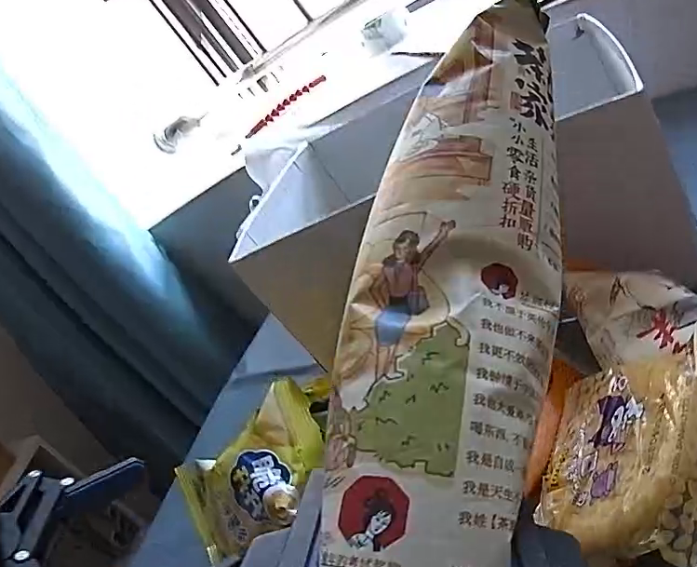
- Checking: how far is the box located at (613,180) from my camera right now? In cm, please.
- 25.3 cm
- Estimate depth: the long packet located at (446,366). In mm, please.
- 88 mm
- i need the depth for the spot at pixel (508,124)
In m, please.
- 0.110 m
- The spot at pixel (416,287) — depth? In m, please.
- 0.096 m
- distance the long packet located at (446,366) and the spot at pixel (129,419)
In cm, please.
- 92.8 cm
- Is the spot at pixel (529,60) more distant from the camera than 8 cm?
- Yes
